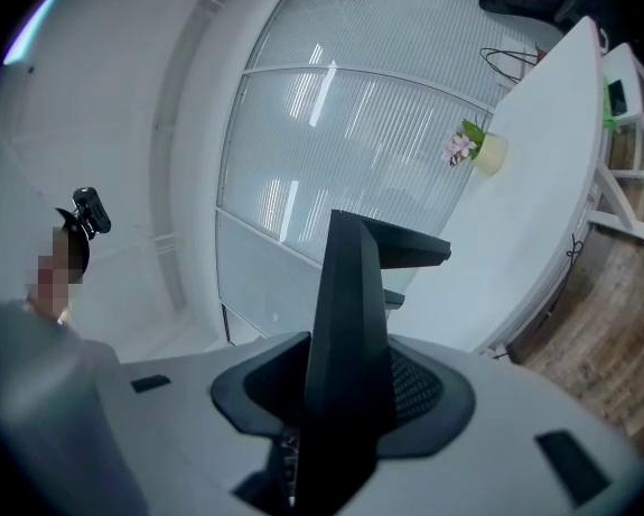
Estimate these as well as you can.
Q: How much distance separates the camera from point column 444, row 312?
A) 94 mm
B) 184 mm
C) 48 mm
D) 359 mm
A: D)
Q: How much distance separates the camera from point column 310, row 137?
A) 774 mm
B) 1580 mm
C) 3224 mm
A: A)
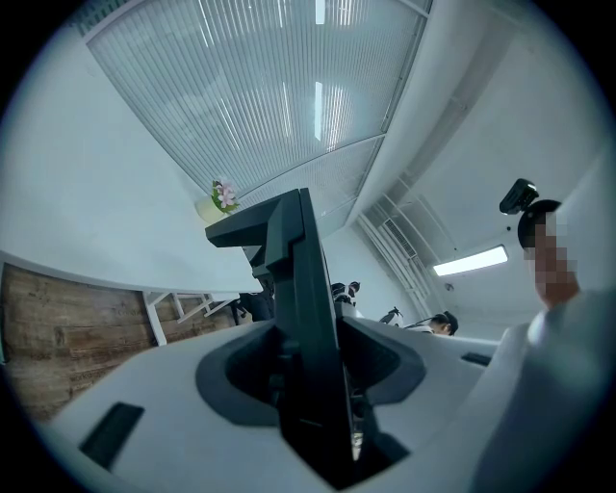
Q: How much distance separates the camera from point column 423, row 219?
A) 2172 mm
B) 1417 mm
A: A)
Q: How much distance separates the camera from point column 421, row 196?
A) 2007 mm
B) 1089 mm
A: A)
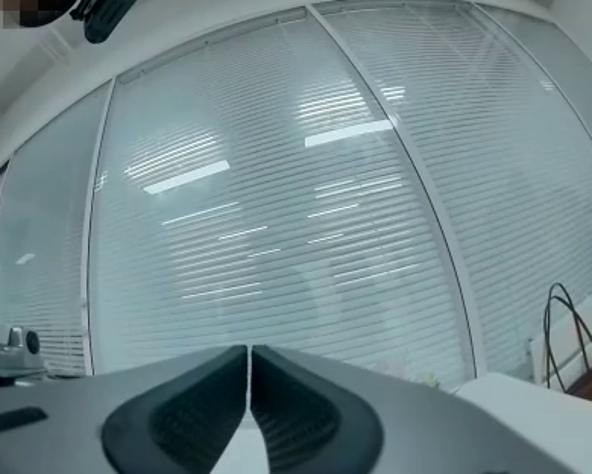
Q: How much distance separates the camera from point column 415, row 123?
A) 138 mm
B) 230 mm
C) 383 mm
D) 637 mm
A: D)
Q: How much distance separates the camera from point column 459, row 192?
A) 1341 mm
B) 574 mm
C) 877 mm
A: B)
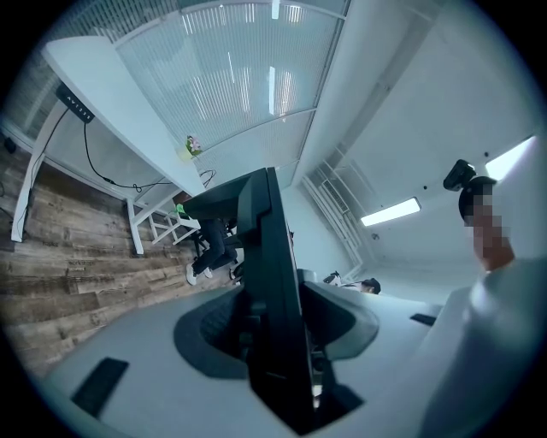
Q: How much distance separates the camera from point column 351, row 211?
A) 733 mm
B) 1480 mm
C) 2988 mm
D) 363 mm
A: C)
Q: How much distance separates the camera from point column 297, row 222?
A) 6887 mm
B) 1519 mm
C) 3234 mm
D) 713 mm
A: C)
